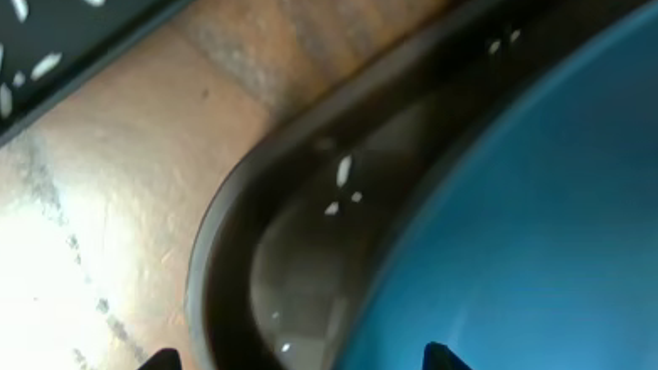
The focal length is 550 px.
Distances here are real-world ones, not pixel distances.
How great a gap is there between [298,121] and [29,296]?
0.08 meters

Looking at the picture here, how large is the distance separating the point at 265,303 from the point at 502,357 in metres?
0.06

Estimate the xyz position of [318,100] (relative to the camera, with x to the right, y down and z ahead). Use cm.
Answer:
(-0.3, -2.0, 12.9)

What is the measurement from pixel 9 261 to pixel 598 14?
0.15 metres

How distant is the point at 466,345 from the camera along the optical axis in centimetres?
13.5

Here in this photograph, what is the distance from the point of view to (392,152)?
0.13 m

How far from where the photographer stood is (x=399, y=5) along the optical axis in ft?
0.41

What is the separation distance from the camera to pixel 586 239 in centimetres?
13.5

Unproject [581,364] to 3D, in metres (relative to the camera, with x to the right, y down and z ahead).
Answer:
(0.064, 0.046, 0.142)

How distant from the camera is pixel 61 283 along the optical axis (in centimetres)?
12.9

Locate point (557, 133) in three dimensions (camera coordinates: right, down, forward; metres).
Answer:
(0.051, -0.011, 0.125)

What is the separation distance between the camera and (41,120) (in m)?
0.12

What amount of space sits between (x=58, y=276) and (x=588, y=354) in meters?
0.13

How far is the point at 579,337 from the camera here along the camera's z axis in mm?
141

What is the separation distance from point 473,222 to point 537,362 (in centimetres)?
4.3

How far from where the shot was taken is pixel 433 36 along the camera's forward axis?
0.13 m

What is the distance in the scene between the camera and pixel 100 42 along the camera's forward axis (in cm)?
11.7

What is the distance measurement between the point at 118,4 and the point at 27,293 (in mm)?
73
